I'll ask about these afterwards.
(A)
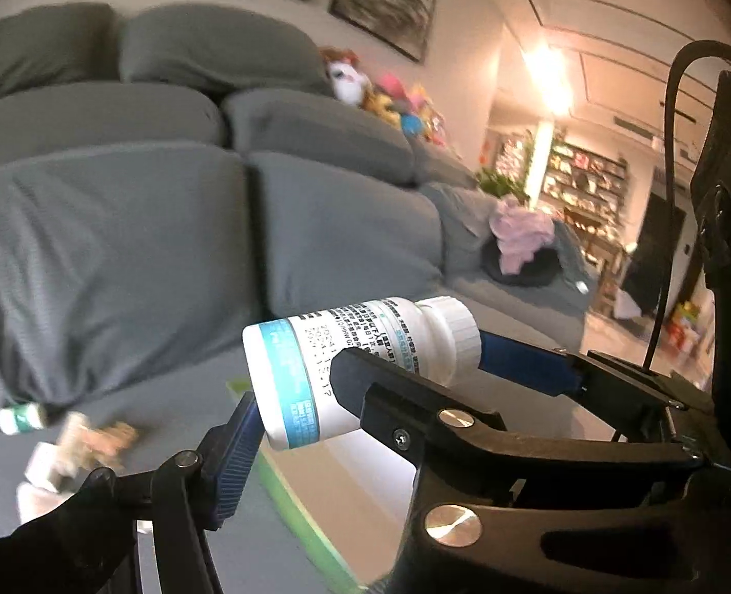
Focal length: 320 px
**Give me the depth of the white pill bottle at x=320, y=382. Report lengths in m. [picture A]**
about 0.099 m

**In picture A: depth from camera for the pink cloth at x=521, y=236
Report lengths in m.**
about 1.171 m

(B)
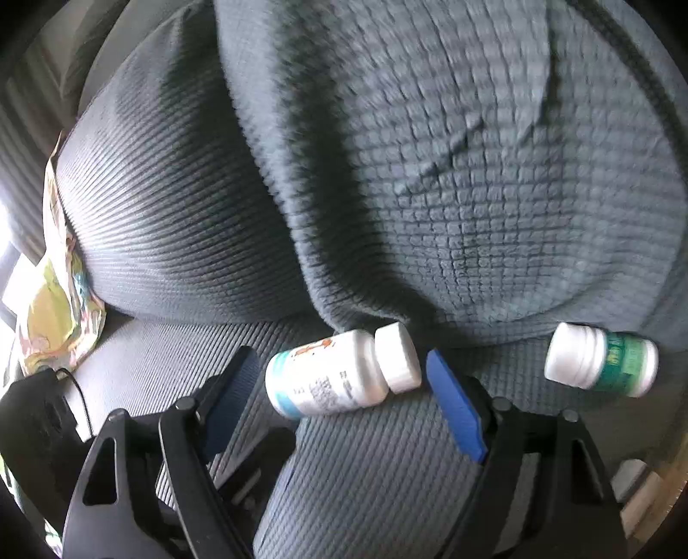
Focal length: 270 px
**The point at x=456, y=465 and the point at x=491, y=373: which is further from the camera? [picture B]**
the point at x=491, y=373

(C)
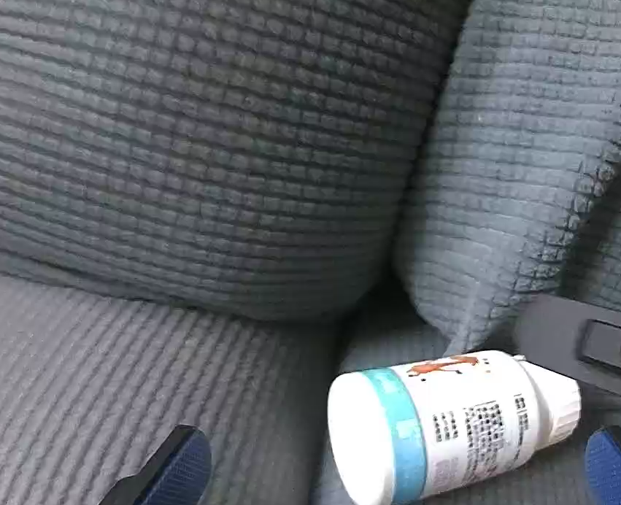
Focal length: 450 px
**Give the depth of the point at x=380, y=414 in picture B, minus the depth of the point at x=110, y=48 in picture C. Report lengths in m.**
0.054 m

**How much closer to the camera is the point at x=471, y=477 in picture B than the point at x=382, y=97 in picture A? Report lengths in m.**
0.777 m

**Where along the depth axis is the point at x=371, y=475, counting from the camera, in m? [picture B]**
about 0.151 m

